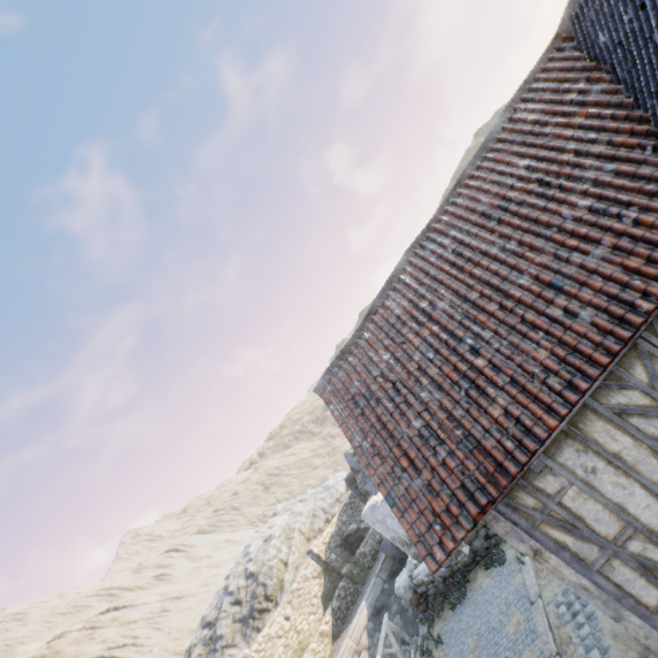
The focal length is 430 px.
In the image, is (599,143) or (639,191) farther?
(599,143)

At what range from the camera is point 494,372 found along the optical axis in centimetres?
581

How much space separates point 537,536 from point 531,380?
77.0 inches

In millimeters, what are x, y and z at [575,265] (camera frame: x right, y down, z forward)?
(3263, -830, 5477)

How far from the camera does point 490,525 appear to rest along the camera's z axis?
528 centimetres

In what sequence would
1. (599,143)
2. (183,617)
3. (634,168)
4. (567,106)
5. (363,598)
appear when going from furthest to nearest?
(183,617), (363,598), (567,106), (599,143), (634,168)

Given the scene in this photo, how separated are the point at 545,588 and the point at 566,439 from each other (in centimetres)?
505

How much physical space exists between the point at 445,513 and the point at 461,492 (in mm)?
374

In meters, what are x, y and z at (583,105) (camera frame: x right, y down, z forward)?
(3.88, -3.38, 6.41)

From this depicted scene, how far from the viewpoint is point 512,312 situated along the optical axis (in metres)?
5.94

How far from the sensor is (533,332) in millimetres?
5568

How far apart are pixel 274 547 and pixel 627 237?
3032 cm

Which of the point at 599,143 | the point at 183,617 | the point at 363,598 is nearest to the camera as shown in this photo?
the point at 599,143

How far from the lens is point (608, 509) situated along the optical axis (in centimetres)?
490

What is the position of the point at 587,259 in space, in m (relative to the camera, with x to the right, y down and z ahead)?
(3.38, -0.89, 5.40)

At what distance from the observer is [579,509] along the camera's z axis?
5.00m

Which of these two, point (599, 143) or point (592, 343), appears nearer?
point (592, 343)

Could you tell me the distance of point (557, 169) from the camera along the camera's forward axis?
6.27m

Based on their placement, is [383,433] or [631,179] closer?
[631,179]

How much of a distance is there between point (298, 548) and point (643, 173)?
1162 inches

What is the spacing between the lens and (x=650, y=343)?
470 centimetres

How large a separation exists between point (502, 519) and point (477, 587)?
6979 mm

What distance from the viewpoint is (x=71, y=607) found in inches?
2850
